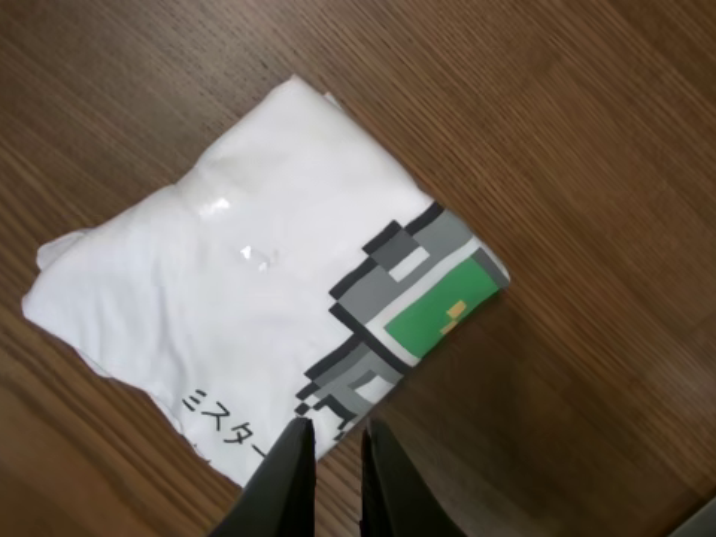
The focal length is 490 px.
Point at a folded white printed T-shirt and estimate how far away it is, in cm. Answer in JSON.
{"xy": [254, 315], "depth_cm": 22.3}
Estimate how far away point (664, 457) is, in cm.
27.9
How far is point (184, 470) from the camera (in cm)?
28.1
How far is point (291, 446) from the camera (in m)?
0.079
